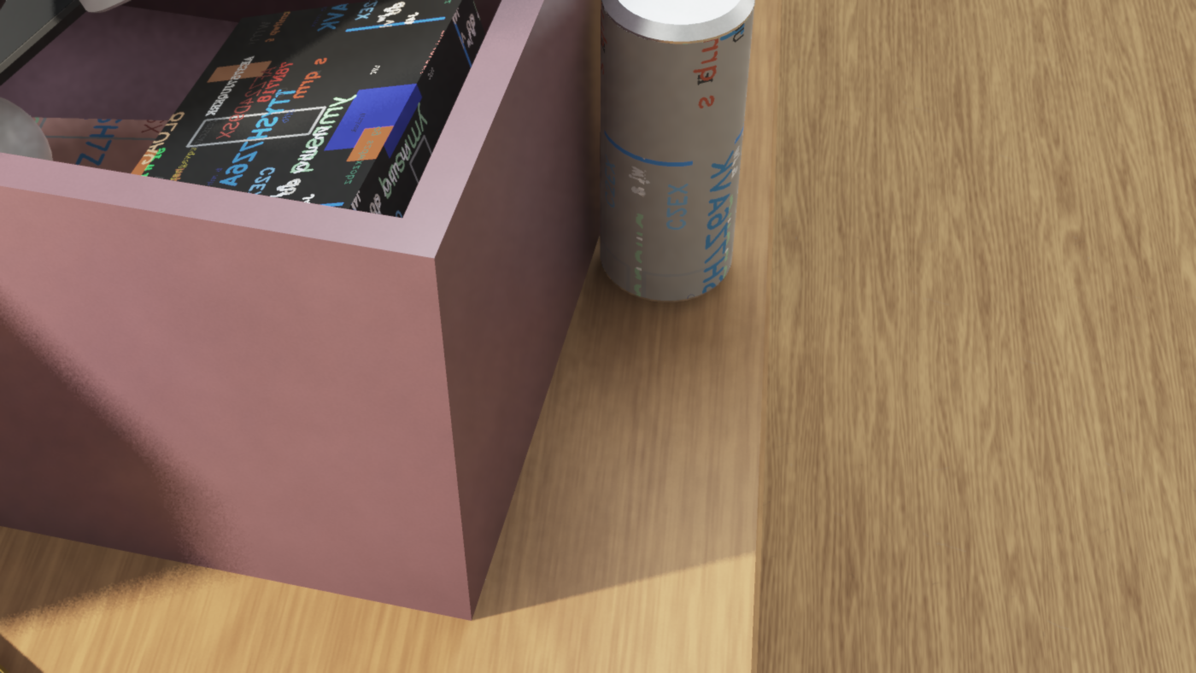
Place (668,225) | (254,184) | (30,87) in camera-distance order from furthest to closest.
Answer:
(30,87) > (668,225) > (254,184)

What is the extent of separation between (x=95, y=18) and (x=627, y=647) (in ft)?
1.369

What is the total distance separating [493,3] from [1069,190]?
1.203 metres

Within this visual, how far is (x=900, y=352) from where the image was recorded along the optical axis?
161.3 centimetres

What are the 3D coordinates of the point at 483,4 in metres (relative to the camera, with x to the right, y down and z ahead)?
(-0.050, -0.147, 0.714)

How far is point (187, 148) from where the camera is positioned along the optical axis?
21.85 inches

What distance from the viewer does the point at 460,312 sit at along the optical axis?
1.474ft

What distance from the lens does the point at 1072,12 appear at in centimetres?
199.5

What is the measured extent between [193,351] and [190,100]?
151 millimetres

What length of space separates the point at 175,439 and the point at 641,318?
20.2cm

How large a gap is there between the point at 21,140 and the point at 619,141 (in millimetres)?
224

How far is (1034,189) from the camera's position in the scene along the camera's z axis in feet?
5.828

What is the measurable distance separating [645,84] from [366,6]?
0.387 feet

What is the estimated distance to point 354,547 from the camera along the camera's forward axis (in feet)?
1.711

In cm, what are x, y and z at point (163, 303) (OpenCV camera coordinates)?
(-12.1, -0.9, 45.2)

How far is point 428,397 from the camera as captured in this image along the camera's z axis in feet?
1.493

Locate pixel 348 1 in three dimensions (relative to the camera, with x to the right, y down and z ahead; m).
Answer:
(-0.113, -0.152, 0.730)

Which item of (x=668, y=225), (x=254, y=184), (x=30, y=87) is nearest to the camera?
(x=254, y=184)

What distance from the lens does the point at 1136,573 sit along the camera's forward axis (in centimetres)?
143.5

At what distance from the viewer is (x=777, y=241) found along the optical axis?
172.0 centimetres

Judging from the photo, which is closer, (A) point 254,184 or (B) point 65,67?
(A) point 254,184

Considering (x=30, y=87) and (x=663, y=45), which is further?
(x=30, y=87)

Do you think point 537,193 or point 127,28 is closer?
point 537,193
